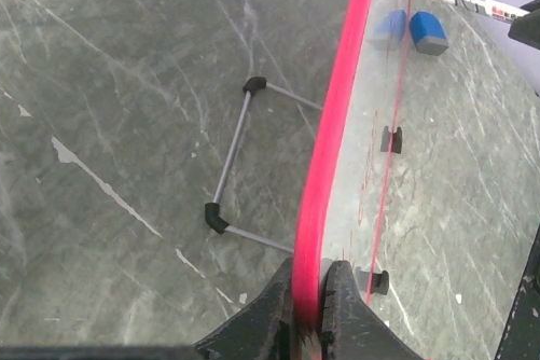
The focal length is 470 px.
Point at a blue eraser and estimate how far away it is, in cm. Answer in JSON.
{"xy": [427, 33], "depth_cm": 57.9}
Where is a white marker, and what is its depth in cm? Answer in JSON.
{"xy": [503, 12], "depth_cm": 29.9}
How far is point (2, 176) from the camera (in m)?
0.29
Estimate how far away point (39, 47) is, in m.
0.33
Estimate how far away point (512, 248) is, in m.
0.57
